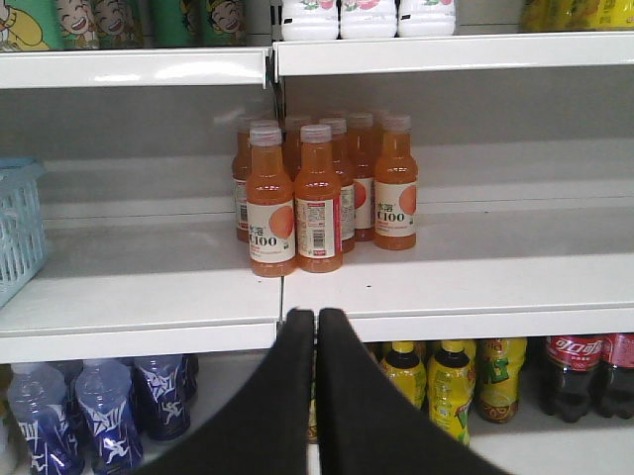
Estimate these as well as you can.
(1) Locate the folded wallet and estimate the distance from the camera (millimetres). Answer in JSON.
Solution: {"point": null, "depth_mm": null}
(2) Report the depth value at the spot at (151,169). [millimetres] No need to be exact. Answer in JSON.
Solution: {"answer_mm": 846}
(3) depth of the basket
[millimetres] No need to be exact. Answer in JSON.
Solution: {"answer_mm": 626}
